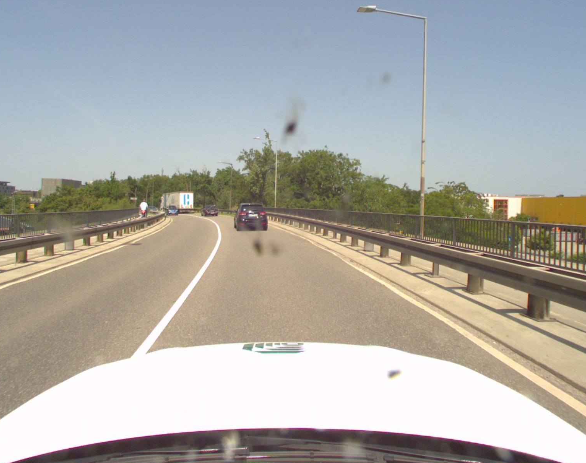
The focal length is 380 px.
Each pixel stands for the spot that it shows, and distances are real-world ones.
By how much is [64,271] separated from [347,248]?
7918 millimetres

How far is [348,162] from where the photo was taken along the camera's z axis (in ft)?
147

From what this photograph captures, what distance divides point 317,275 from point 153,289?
3.25 metres

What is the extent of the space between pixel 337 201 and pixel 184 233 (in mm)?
25485

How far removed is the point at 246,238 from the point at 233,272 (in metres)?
8.02

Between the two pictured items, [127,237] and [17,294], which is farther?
[127,237]

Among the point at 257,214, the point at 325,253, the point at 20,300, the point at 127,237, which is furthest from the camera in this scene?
the point at 257,214

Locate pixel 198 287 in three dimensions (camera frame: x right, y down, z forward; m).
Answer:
(-1.75, 1.01, 6.87)

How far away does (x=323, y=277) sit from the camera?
25.7 ft

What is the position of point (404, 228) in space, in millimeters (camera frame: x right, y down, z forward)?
(4403, -146, 15255)

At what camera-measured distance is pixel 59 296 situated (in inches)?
243

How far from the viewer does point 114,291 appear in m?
6.60

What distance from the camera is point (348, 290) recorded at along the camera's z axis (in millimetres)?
6781

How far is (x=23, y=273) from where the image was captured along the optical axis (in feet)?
26.1

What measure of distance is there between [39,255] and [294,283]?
7.78 meters

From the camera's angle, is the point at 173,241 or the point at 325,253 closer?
the point at 325,253

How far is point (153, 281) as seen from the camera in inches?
297

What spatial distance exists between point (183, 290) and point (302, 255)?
505 cm

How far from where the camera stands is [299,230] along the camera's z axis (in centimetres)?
2015

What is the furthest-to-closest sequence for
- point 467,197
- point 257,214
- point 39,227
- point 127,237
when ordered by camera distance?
point 467,197 → point 257,214 → point 127,237 → point 39,227

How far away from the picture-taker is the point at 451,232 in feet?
39.6

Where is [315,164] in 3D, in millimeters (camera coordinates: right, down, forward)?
(2471, -7664, 43033)

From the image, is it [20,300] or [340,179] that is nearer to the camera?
[20,300]
